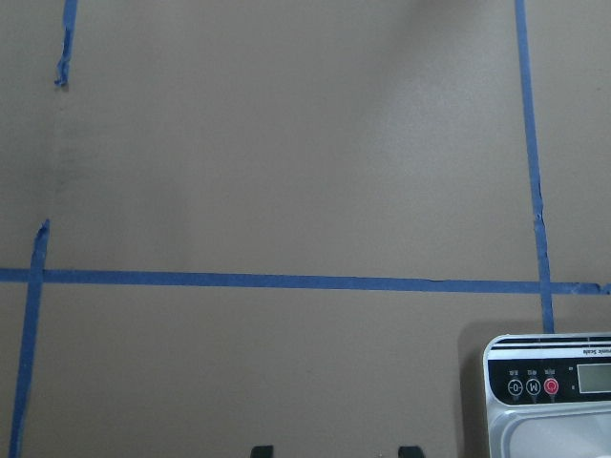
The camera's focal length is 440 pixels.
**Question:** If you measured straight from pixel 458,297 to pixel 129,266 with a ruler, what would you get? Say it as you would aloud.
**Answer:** ten inches

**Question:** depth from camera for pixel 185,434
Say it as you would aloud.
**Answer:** thirteen inches

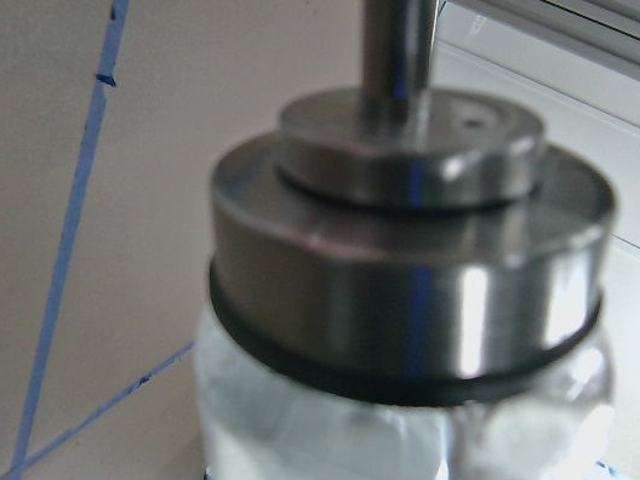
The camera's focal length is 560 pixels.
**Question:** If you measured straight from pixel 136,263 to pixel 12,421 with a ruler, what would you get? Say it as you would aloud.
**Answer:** five inches

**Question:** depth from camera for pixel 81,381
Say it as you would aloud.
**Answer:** fifteen inches

